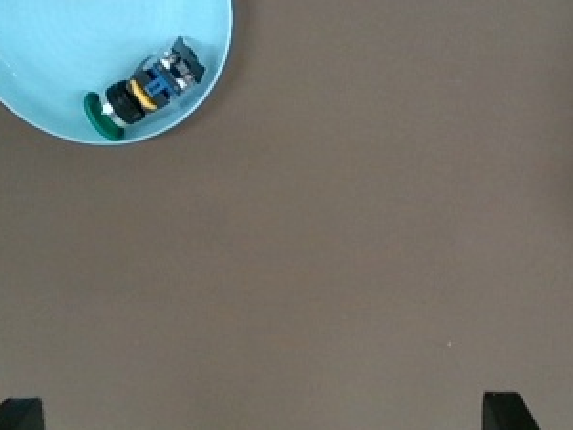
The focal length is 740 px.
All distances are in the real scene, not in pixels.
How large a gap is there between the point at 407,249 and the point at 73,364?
288mm

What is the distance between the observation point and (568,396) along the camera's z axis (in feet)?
2.003

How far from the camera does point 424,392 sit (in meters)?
0.618

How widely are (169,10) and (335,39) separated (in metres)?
0.115

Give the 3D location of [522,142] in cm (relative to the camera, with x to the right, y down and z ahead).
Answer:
(16.9, -5.2, 52.0)

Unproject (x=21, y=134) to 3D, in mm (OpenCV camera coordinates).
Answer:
(-192, -59, 542)

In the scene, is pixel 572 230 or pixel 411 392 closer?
pixel 572 230

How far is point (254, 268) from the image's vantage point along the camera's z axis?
1.893ft

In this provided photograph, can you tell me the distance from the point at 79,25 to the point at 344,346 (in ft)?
1.040

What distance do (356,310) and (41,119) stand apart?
0.275m

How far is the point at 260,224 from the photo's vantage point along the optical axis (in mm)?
561

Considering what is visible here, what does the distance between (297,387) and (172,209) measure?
182 mm

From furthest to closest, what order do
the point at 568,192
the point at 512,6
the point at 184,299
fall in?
the point at 184,299 → the point at 568,192 → the point at 512,6

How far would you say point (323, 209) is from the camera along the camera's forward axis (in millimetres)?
553

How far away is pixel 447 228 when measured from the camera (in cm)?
55.3

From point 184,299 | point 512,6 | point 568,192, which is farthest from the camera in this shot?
point 184,299

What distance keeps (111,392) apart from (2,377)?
90 millimetres

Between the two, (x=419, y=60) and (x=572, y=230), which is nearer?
(x=419, y=60)

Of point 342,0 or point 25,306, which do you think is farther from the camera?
point 25,306

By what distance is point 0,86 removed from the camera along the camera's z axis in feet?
1.682

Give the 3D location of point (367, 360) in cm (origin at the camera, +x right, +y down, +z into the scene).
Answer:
(6.5, 11.5, 60.7)

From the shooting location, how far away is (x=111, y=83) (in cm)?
52.1

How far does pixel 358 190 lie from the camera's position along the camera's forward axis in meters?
0.544
